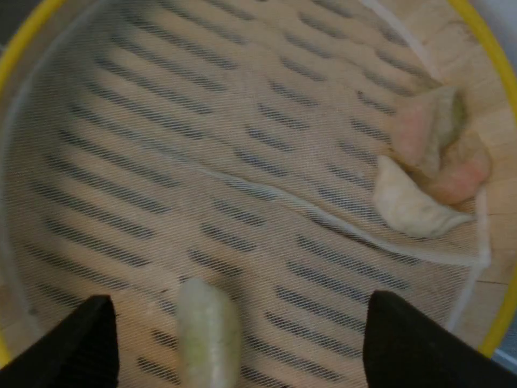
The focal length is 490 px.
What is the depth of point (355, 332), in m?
0.273
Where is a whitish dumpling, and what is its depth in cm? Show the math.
Position in the image: (412, 213)
Edges: (396, 230), (422, 192)
Apparent size = sqrt((422 - 396)^2 + (230 - 192)^2) = 46 px
Physical size ≈ 2.6 cm
Depth = focal length * physical size / apparent size = 490 * 2.6 / 46 = 27.7 cm
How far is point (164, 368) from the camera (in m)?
0.255
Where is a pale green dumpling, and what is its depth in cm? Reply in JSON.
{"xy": [208, 326], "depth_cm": 24.3}
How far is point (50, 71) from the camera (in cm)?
25.9
